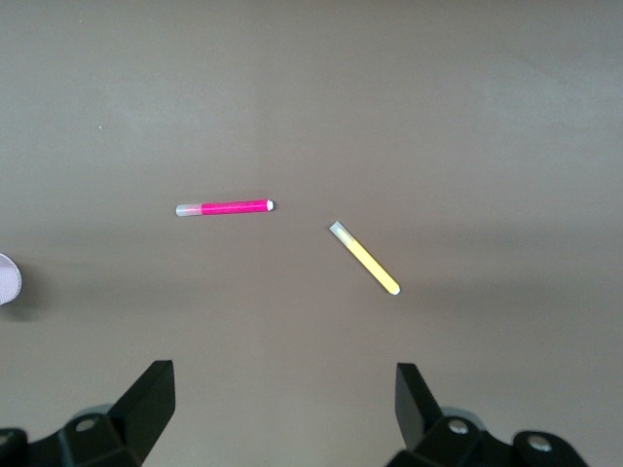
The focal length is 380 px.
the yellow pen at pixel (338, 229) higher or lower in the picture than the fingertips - Higher.
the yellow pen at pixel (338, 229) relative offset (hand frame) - Right by 4.7 centimeters / up by 2.7 centimeters / forward by 35.8 centimeters.
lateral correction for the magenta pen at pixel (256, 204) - Left.
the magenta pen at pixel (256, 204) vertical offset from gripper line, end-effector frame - Up by 6.0 centimeters.
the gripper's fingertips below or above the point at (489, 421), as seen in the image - Above.
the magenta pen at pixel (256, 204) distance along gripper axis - 36.0 centimeters.
